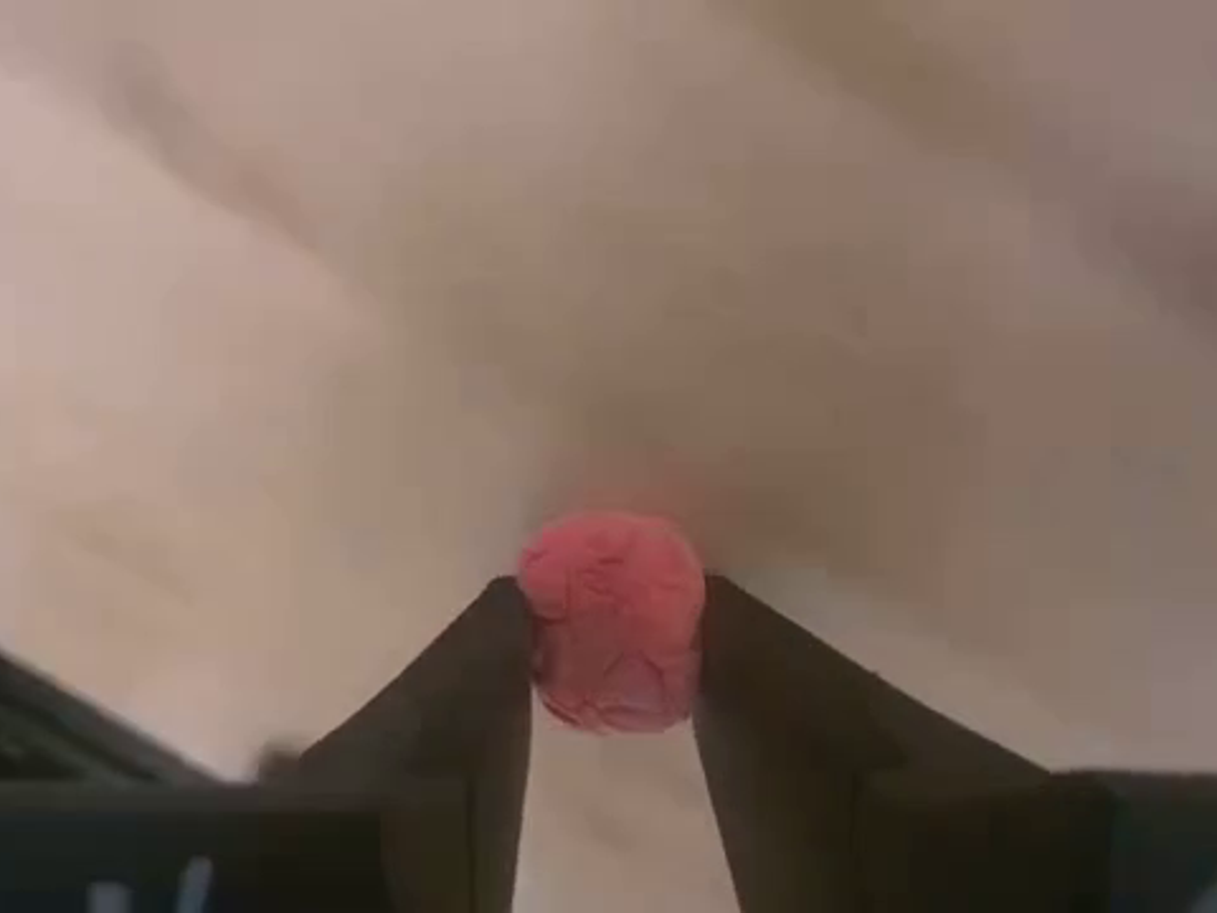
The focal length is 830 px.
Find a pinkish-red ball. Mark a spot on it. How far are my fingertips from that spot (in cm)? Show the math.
Where the fingertips would meet: pixel (617, 601), depth ~ 10.9 cm
Pinkish-red ball: pixel (614, 617), depth ~ 9.3 cm
Forward = object depth - fingertip depth = 9.3 - 10.9 = -1.6 cm
Right of the fingertips ~ -0.2 cm
Down from the fingertips ~ -0.1 cm
Total distance = sqrt(forward**2 + right**2 + down**2) = sqrt((-1.6)**2 + (-0.2)**2 + (-0.1)**2) = 1.6 cm
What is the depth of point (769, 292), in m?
0.093
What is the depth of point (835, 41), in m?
0.082
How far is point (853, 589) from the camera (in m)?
0.106
